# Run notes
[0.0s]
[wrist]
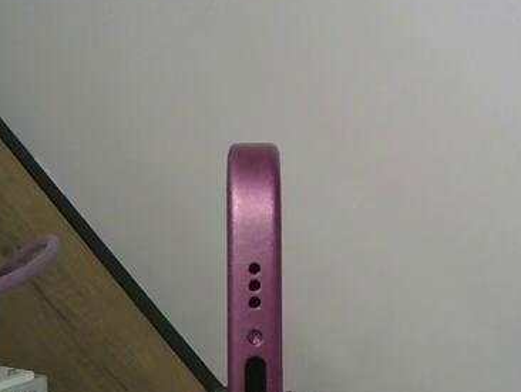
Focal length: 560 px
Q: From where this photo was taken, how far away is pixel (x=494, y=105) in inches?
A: 17.6 inches.
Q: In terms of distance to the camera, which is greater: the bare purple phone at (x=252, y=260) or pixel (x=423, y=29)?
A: Pixel (x=423, y=29).
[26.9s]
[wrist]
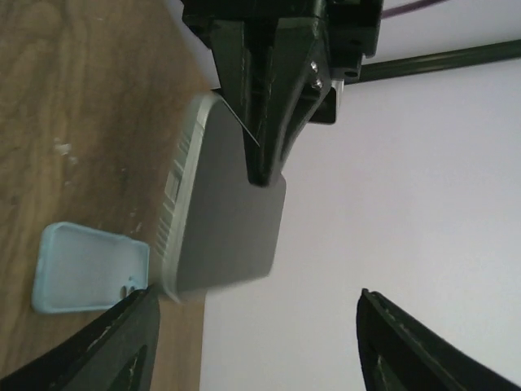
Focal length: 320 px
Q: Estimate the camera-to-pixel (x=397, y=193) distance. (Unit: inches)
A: 24.5 inches.
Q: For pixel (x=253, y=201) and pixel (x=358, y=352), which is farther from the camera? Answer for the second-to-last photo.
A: Pixel (x=358, y=352).
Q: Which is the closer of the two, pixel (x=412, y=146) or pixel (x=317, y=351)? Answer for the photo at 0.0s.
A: Pixel (x=412, y=146).
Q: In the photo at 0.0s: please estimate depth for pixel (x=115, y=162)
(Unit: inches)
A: 25.6 inches.
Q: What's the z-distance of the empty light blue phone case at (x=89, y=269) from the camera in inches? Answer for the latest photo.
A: 12.4 inches.
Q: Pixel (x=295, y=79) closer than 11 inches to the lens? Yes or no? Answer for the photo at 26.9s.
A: Yes.
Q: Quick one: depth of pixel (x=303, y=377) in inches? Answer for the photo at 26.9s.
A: 21.3 inches.
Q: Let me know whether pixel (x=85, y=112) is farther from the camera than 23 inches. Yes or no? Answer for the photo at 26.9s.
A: No.
